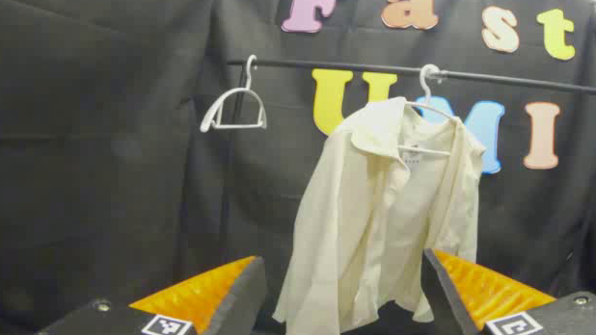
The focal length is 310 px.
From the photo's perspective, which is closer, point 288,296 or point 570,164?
point 288,296

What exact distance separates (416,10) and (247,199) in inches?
47.10

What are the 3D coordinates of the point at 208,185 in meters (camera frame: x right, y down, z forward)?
(-0.397, 0.101, 1.340)

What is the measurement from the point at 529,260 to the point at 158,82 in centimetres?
186.2

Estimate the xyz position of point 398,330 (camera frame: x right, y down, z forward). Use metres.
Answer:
(0.433, 0.934, 1.254)

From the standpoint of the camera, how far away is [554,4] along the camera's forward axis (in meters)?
0.90

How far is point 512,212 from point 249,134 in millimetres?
1202

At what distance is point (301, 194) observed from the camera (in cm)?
127.3

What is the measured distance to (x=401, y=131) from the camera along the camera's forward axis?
62.4cm

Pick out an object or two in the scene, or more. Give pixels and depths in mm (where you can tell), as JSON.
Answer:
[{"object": "cream shirt", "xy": [382, 218], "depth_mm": 576}, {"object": "black rail", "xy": [497, 79], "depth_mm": 540}, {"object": "empty white hanger", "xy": [233, 107]}]

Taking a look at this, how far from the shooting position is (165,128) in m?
1.17

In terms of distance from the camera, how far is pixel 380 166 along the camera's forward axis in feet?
1.93

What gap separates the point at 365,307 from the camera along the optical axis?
696 millimetres

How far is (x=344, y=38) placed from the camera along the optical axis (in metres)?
1.19

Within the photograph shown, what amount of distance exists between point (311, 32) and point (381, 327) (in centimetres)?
158.9

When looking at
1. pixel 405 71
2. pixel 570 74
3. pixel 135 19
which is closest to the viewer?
pixel 405 71

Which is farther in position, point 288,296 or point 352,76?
point 352,76

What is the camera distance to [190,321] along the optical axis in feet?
0.33
